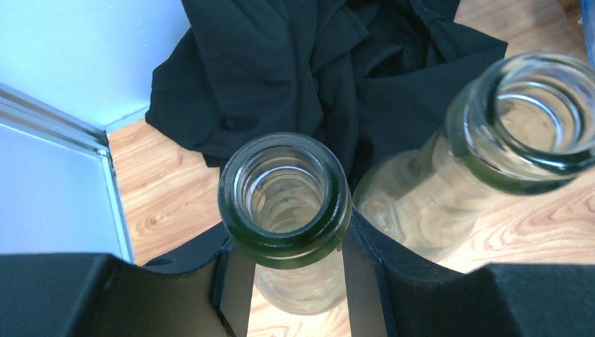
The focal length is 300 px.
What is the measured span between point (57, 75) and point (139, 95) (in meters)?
0.09

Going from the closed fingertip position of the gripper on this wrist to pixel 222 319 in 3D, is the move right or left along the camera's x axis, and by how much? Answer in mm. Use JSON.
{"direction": "left", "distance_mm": 21}

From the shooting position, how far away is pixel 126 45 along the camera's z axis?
0.34 meters

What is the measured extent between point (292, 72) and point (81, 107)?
313mm

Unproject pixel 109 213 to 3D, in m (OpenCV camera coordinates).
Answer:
(-0.277, 0.060, 0.431)

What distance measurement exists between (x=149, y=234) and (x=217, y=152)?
0.538 ft

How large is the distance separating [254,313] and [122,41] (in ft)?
1.12

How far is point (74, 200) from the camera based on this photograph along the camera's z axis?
390 millimetres

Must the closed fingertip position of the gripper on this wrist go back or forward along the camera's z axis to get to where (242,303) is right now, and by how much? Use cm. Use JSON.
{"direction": "back", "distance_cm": 4.2}

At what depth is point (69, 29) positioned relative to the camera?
303 millimetres

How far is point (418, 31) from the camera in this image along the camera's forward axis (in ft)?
1.06

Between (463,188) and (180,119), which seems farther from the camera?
(180,119)

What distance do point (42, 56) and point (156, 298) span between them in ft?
1.29

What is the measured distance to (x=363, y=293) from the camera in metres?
0.09

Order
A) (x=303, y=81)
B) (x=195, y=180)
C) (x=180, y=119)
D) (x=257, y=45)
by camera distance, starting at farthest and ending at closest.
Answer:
(x=195, y=180) → (x=180, y=119) → (x=303, y=81) → (x=257, y=45)

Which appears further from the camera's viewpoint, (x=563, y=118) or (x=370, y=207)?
(x=370, y=207)

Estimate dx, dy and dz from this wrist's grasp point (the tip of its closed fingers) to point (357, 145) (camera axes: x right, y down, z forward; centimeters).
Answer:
(6.0, -4.7, 18.0)

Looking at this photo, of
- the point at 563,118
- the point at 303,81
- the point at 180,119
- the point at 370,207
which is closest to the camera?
the point at 563,118

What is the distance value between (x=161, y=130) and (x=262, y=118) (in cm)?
18.9

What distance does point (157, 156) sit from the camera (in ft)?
1.37

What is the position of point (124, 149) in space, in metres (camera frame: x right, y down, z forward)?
(-0.253, -0.032, 0.428)

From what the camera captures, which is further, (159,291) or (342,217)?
(342,217)

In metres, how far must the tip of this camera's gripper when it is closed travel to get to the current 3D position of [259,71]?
0.17

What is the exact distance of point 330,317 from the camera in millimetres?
332

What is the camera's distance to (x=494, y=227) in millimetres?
330

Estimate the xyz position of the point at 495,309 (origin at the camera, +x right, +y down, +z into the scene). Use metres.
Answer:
(0.023, 0.016, 0.035)

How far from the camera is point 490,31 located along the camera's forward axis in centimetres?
38.6
